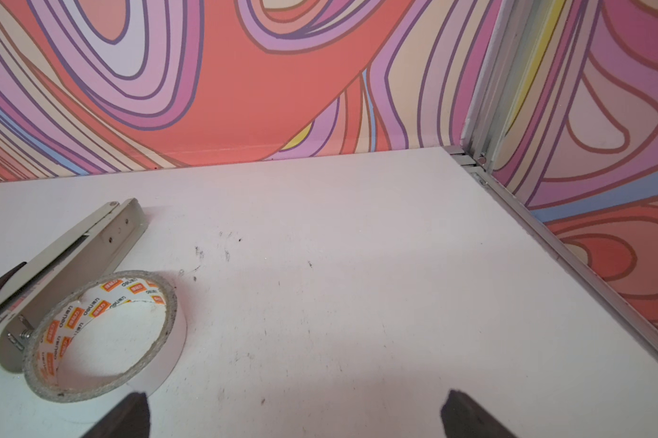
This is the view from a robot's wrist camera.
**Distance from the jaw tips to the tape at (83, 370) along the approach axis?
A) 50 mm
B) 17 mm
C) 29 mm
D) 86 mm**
D

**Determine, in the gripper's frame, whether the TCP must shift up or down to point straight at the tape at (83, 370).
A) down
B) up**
A

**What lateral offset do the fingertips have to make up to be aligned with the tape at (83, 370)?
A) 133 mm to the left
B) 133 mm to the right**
A

